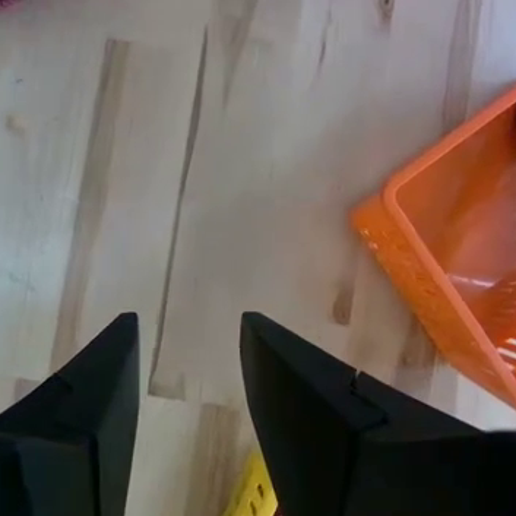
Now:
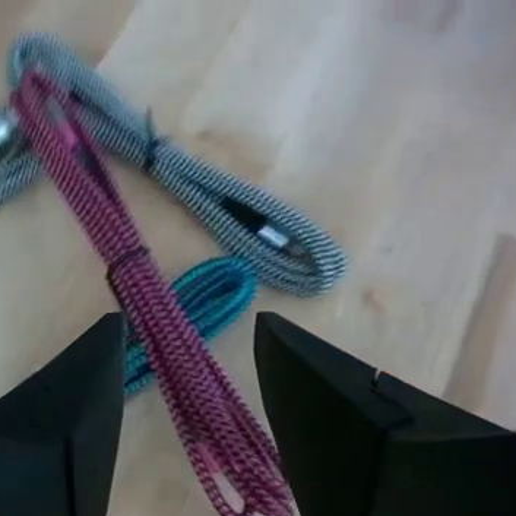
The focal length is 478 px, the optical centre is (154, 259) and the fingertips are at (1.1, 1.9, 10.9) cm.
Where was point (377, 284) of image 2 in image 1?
[15, 111]
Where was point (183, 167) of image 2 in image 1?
out of view
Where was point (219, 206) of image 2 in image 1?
out of view
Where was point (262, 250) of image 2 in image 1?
out of view
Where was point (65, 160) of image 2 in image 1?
out of view
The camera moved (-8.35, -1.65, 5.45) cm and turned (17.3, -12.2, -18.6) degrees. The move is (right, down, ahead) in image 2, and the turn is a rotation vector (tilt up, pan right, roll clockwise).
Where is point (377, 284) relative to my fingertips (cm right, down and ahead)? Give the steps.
Same point in image 1: (15, 111)
Lens distortion: small
Without the rotation = (15, 111) rotated by (-17.3, 12.2, 18.6) degrees = (151, 242)
Shift in x = 151 - 377 = -226 px
Pixels from centre = 151 - 154 = -3 px
Depth = (focal length * move right - pixels from centre * move ahead) / shift = (478 * (-8.35) - (-3) * 5.45) / (-226) = (-3991.3 - (-16.35)) / (-226) = -3974.95 / (-226) = 17.6 cm
Right of the camera = (x - centre x) * depth / focal length = (377 - 154) * 17.6 / 478 = 8.2 cm
Down from the camera = (y - centre y) * depth / focal length = (284 - 259) * 17.6 / 478 = 0.9 cm
From the fingertips = (right, down, depth) - fingertips = (8.2, 0.9, 17.6) - (1.1, 1.9, 10.9) = (7.1, -1.0, 6.7) cm
Is that point where the fingertips would close? no
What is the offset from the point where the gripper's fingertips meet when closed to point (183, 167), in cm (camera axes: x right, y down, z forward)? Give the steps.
Same point in image 1: out of view, so can't triangulate
Depth by eye: about 18.4 cm
Right of the camera = (x - centre x) * depth / focal length = (183 - 154) * 18.4 / 478 = 1.1 cm
Down from the camera = (y - centre y) * depth / focal length = (167 - 259) * 18.4 / 478 = -3.5 cm
From the fingertips = (right, down, depth) - fingertips = (1.1, -3.5, 18.4) - (1.1, 1.9, 10.9) = (0.0, -5.4, 7.5) cm
Is that point where the fingertips would close? no
